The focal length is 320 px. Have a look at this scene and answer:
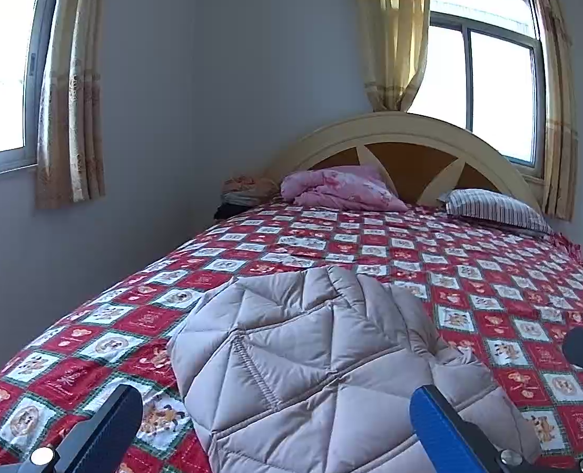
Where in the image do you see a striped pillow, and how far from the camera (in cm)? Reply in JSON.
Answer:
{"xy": [492, 208], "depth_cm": 142.8}

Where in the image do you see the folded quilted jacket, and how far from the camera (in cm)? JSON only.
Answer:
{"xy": [324, 404], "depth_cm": 21.3}

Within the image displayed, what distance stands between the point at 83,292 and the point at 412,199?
1886 mm

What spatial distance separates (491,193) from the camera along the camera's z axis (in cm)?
150.6

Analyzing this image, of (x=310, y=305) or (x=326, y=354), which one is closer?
(x=326, y=354)

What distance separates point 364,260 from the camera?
2.866 feet

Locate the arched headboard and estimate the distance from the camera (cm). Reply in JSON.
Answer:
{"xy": [407, 141], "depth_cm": 180.3}

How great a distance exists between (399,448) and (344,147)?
74.73 inches

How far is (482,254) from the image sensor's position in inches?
38.62

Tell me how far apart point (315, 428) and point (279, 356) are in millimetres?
78

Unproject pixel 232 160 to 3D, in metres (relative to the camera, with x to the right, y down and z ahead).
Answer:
(-0.401, -0.540, 2.203)

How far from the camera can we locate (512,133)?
5.714ft

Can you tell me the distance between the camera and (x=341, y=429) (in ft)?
0.620

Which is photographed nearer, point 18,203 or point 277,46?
point 18,203

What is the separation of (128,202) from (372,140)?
4.734ft

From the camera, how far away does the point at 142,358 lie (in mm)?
404

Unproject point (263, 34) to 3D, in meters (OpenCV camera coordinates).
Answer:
(-0.167, -1.417, 1.936)

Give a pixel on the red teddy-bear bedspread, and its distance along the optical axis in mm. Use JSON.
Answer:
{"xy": [507, 268], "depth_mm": 868}

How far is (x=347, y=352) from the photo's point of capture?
0.260 m

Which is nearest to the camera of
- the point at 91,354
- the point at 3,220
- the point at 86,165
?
the point at 91,354

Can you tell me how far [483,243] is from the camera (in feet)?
3.755

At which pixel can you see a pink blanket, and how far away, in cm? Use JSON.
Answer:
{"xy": [339, 187], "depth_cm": 152.6}
